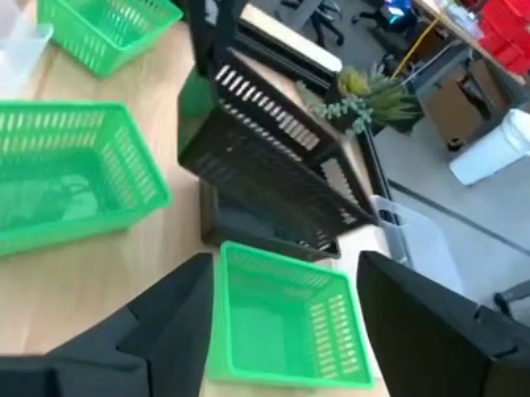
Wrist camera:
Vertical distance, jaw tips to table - 247 mm
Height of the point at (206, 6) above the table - 202 mm
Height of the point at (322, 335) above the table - 22 mm
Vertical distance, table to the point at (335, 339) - 36 mm
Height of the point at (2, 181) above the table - 0 mm
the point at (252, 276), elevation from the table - 28 mm
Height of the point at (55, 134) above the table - 25 mm
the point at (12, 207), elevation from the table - 0 mm
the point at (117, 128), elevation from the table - 43 mm
